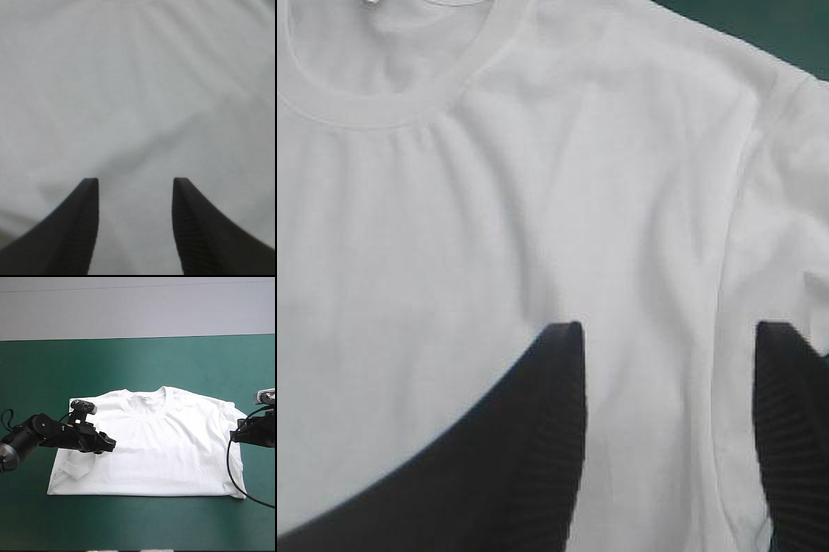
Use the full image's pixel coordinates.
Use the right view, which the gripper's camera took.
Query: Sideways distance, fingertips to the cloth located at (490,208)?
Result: Left 8.5 cm
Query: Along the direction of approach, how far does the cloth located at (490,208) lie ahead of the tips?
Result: 21.7 cm
